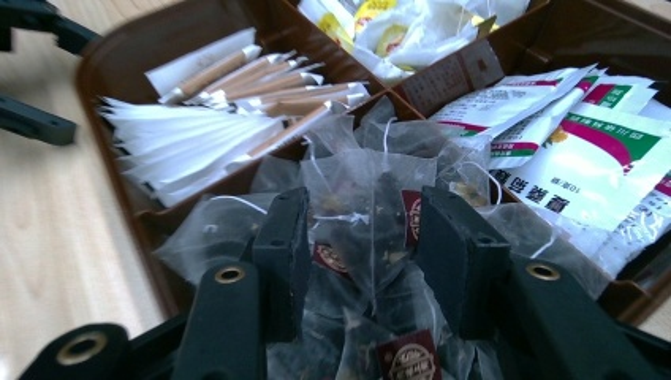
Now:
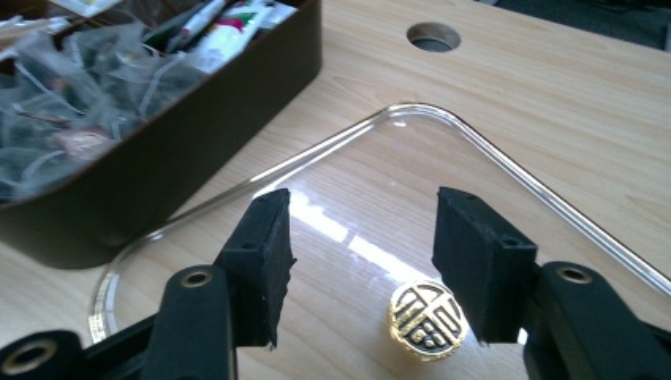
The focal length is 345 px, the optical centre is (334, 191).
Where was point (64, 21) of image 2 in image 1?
[362, 89]
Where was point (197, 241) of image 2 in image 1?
out of view
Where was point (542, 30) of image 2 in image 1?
out of view
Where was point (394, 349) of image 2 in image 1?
out of view
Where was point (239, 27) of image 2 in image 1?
[619, 160]
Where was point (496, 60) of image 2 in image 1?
out of view
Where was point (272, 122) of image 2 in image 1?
hidden
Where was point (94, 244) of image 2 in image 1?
out of view
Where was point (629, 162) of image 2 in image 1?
out of view
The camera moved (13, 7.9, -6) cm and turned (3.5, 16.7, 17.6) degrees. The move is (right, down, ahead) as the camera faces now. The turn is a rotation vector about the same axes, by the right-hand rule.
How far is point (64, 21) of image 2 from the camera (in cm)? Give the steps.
Match in image 1: (362, 89)
Lens distortion: small
With the camera's turn undone = (362, 89) rotated by (-3.5, -16.7, -17.6) degrees = (232, 120)
Shift in x = 232 − 64 = 168 px
Pixels from centre = 232 − 334 = -102 px
Depth = (focal length × move right − pixels from centre × move ahead) ÷ shift = (345 × 13 − (-102) × (-6)) ÷ 168 = (4485 − 612) ÷ 168 = 3873 ÷ 168 = 23.1 cm
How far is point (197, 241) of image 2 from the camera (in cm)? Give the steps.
Match in image 1: out of view, so can't triangulate
Depth by eye ≈ 19.5 cm
